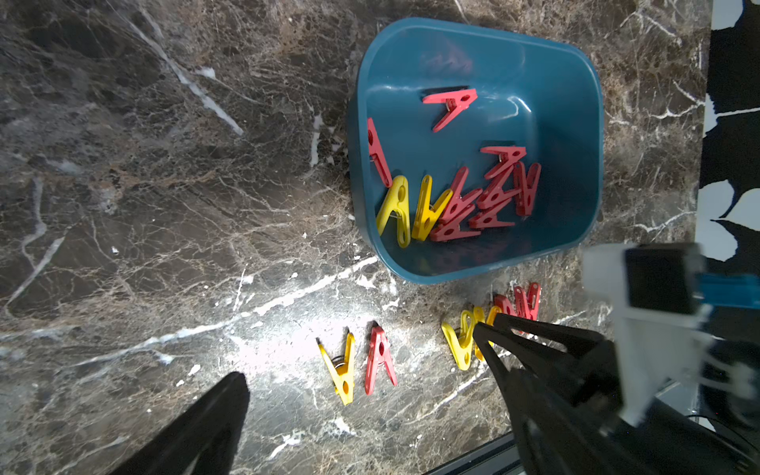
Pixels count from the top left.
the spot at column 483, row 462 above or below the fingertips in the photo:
below
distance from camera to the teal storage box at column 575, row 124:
27 centimetres
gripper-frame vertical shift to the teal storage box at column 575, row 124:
up 6 centimetres
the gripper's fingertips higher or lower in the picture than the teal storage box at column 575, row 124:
lower
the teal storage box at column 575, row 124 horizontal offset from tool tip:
right 20 centimetres
